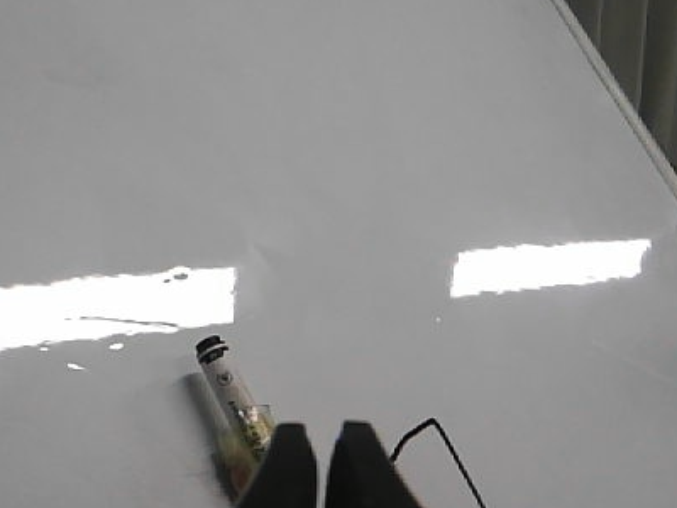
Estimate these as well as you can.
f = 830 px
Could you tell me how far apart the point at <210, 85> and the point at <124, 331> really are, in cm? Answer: About 18 cm.
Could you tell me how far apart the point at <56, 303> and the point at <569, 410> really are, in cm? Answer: About 31 cm.
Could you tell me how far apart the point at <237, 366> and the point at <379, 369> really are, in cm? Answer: About 8 cm.
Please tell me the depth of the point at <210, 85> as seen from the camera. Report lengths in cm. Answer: About 51 cm.
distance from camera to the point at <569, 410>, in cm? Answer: About 51 cm.
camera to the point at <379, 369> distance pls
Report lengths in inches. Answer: About 18 in.
